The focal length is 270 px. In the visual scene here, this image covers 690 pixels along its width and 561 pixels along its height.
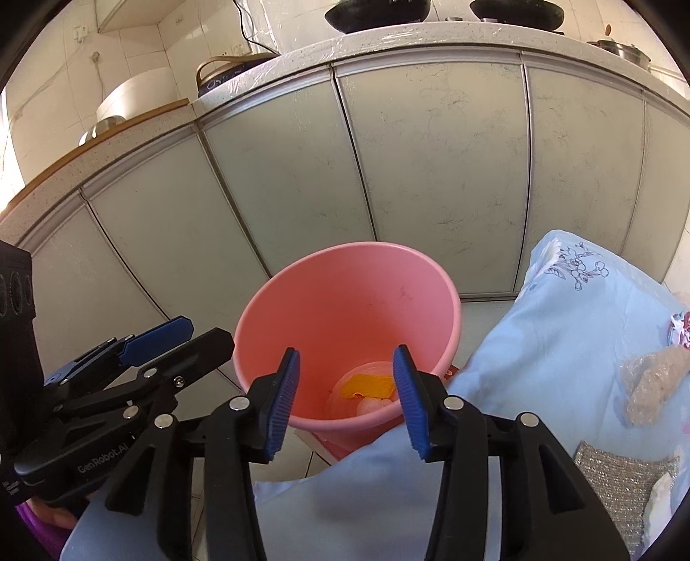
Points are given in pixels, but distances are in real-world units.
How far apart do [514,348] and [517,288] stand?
64.7 centimetres

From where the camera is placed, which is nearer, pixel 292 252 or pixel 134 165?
pixel 134 165

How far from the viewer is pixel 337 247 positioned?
0.328 m

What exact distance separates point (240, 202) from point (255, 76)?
0.361 meters

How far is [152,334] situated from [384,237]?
606mm

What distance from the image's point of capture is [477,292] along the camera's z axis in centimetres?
73.8

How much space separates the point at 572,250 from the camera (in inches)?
8.24

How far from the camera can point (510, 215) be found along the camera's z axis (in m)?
0.544

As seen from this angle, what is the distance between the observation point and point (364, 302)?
0.368 meters

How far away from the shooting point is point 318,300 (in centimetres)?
35.3

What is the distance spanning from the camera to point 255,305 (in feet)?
0.954

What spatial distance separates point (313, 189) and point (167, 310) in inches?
17.64

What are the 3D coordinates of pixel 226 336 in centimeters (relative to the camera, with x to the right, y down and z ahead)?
(-6.2, 2.7, 12.5)

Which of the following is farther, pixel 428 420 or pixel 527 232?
pixel 527 232

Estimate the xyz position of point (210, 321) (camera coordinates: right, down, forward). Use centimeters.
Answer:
(-34.9, 9.5, 61.8)

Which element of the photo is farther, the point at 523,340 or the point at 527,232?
the point at 527,232

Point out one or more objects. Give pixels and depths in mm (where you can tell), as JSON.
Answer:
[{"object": "bag", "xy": [650, 380]}, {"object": "cloth", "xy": [538, 345], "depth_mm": 171}]

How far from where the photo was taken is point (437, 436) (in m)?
0.068
